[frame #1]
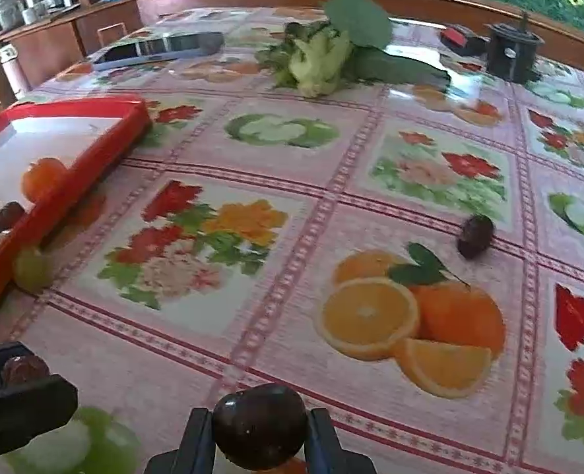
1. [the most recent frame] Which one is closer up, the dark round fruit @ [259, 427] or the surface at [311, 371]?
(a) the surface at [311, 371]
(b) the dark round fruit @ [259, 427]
b
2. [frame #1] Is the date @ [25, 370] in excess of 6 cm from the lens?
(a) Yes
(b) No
a
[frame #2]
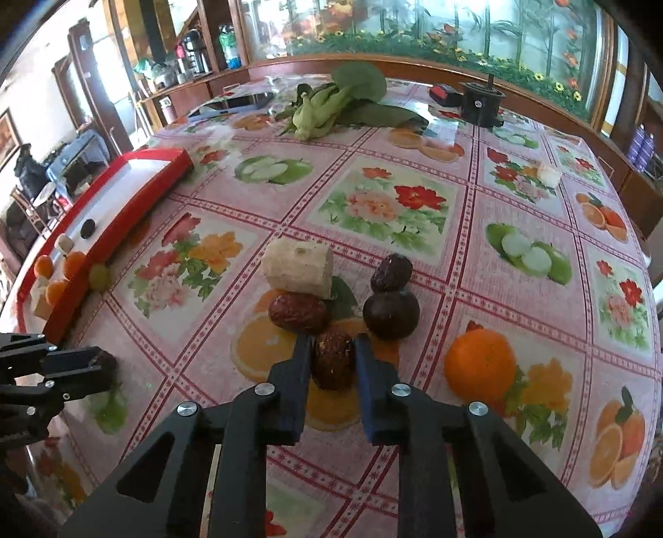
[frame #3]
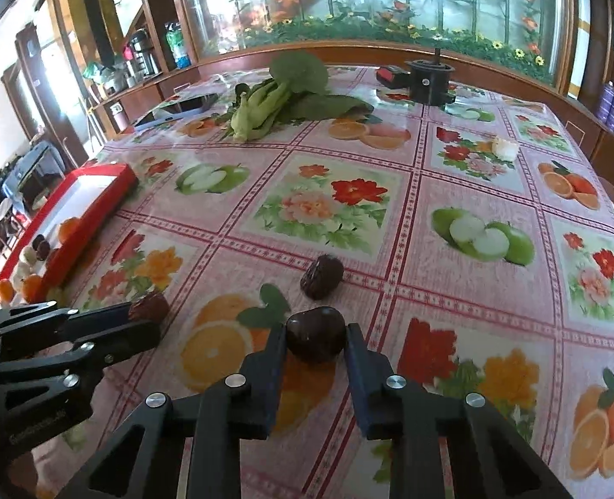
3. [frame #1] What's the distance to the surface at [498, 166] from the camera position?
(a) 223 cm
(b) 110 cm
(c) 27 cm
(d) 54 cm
c
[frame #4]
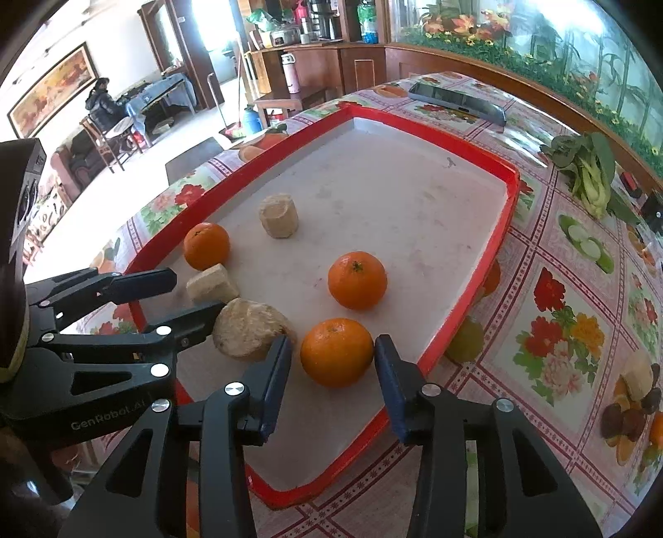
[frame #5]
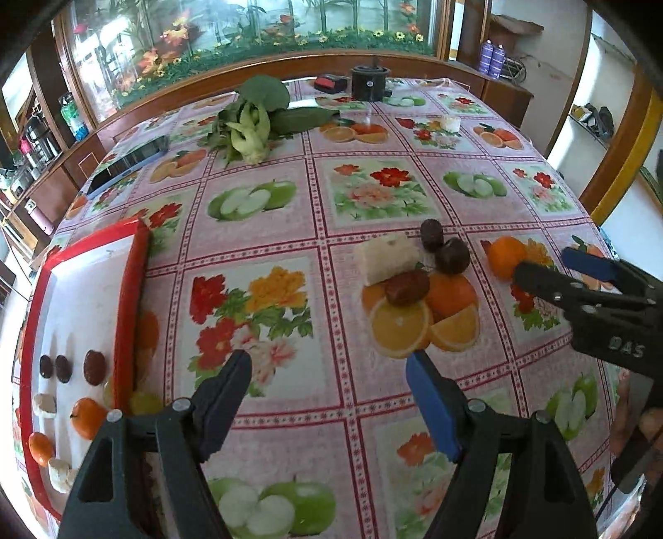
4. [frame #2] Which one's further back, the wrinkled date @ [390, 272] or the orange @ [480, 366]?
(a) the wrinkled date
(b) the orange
a
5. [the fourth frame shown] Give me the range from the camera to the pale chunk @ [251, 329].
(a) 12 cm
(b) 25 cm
a
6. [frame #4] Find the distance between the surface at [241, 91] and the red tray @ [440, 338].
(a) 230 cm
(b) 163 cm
a
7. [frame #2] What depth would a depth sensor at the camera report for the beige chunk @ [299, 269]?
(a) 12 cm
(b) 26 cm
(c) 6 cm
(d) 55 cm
a
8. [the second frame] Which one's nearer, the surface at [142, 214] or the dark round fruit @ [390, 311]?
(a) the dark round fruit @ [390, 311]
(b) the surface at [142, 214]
a
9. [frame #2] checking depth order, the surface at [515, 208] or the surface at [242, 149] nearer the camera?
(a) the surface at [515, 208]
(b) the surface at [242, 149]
a
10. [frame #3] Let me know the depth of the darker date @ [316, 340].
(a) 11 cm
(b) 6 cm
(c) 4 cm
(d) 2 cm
a
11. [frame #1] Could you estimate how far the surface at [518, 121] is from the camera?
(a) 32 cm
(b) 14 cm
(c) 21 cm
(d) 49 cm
a
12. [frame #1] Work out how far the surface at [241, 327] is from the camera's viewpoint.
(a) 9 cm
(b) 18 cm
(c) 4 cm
b
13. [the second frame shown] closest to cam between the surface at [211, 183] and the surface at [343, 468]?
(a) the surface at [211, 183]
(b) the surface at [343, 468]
b
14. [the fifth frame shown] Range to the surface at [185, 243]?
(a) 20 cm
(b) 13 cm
a
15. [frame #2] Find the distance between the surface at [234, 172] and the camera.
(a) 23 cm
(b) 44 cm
a
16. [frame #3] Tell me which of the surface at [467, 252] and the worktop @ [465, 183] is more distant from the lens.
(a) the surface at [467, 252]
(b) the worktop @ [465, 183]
b
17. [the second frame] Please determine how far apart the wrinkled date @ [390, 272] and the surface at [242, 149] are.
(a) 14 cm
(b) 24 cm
b
